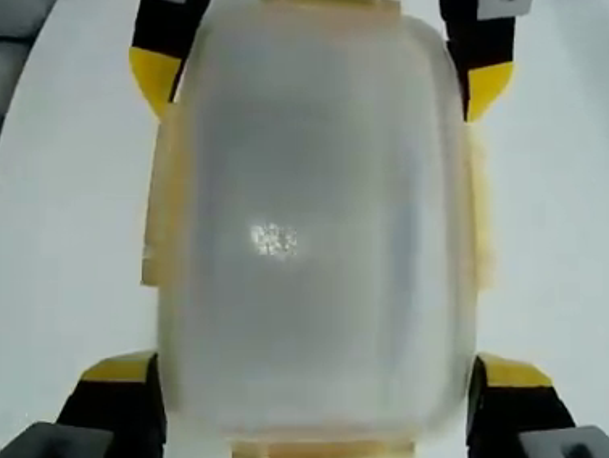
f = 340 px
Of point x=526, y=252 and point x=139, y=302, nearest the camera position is point x=139, y=302.
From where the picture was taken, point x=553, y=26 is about 9.1 inches away.
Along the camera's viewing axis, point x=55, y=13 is 7.3 inches out.
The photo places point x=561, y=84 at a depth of 8.5 inches.
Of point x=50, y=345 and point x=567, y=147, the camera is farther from point x=567, y=147.
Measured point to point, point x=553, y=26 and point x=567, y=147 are 5.8 inches apart.
